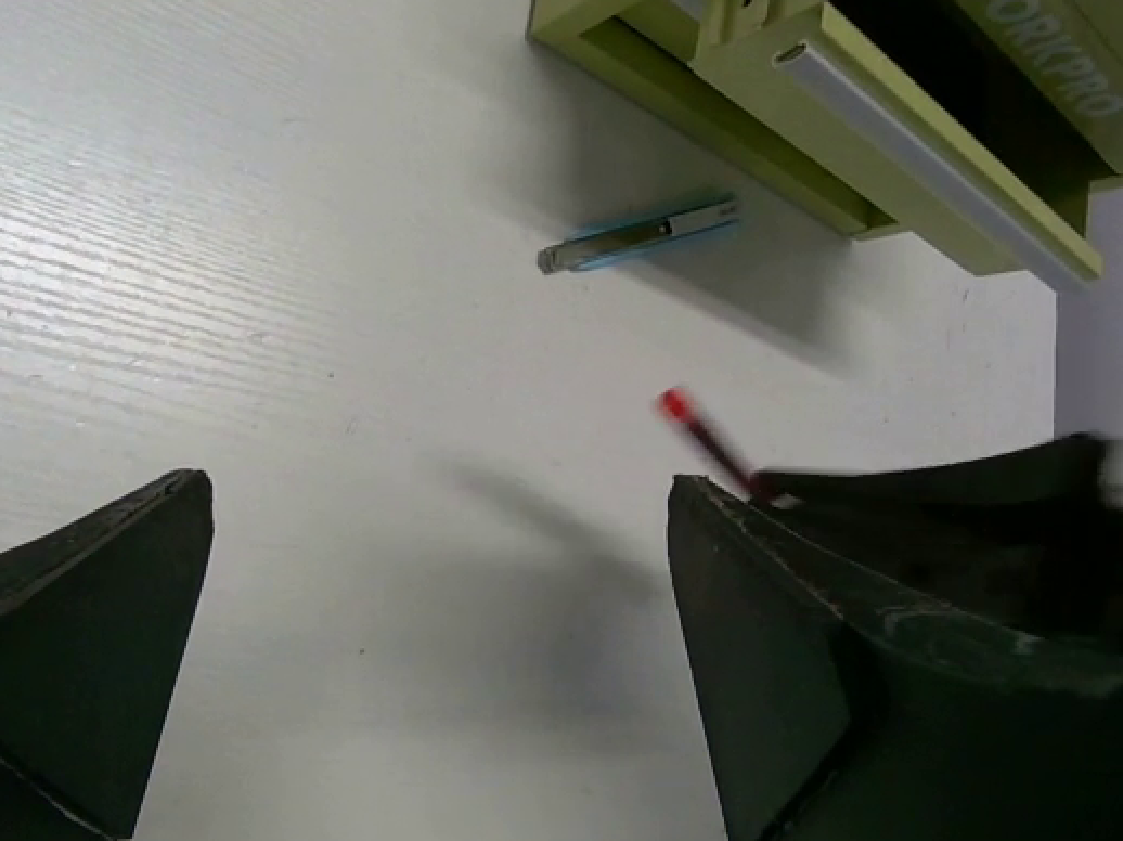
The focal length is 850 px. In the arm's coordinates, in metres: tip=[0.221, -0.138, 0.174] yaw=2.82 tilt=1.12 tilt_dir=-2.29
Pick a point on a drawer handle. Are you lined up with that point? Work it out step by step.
Drawer handle: pixel (801, 61)
Where the gripper would land if lowered straight down: (142, 485)
Error right in the picture ≈ 0.163 m
Error up in the picture ≈ 0.138 m
Picture right, in the arm's axes = (cos(yaw), sin(yaw)) = (cos(2.82), sin(2.82)) = (-0.949, 0.316)
Picture up, in the arm's axes = (-sin(yaw), cos(yaw)) = (-0.316, -0.949)
Move = error right × picture right + error up × picture up = 0.163 × (-0.949, 0.316) + 0.138 × (-0.316, -0.949) = (-0.198, -0.079) m
New position = tip + move = (0.221, -0.138) + (-0.198, -0.079) = (0.023, -0.217) m
Distance to move = √((-0.198)² + (-0.079)²) = 0.213 m
Lined up (within 0.02 m)? 0.213 ≥ 0.02, so no
